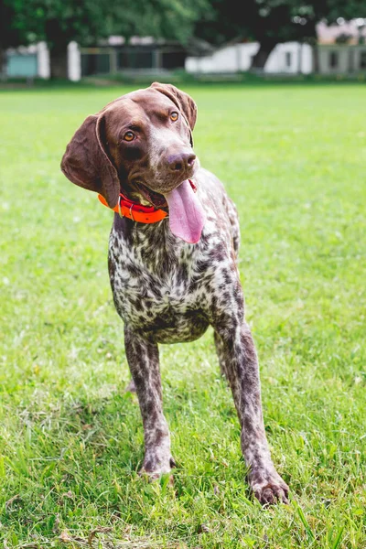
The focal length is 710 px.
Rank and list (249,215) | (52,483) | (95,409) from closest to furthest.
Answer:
(52,483), (95,409), (249,215)

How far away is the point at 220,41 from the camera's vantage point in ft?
192

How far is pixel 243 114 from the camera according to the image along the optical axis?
23.4m

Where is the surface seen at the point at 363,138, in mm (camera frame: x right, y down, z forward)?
(4008, -3013, 15711)

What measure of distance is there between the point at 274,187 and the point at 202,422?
7.06 meters

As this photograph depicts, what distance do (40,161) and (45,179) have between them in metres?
2.28

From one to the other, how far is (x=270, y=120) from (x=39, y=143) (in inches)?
295

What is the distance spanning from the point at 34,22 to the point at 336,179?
37610 mm

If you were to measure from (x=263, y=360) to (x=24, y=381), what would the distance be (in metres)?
1.57

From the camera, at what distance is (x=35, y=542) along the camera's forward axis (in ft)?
9.98

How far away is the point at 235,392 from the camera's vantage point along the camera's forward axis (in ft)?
11.9

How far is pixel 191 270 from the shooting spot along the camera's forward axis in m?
3.52

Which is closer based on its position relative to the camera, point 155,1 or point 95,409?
point 95,409

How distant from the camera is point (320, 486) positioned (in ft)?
10.7

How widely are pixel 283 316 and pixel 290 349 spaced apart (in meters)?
0.60

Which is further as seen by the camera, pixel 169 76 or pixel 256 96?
pixel 169 76

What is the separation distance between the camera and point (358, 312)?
5.51 metres

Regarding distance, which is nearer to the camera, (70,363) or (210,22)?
(70,363)

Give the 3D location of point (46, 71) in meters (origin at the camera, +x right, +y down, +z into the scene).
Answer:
(-13.54, -20.06, 70.12)

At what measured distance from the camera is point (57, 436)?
3934 millimetres

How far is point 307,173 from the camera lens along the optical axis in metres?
11.6

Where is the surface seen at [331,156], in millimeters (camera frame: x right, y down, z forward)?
(2766, -2187, 13180)

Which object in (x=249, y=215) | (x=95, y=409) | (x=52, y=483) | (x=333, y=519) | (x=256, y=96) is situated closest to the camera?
(x=333, y=519)
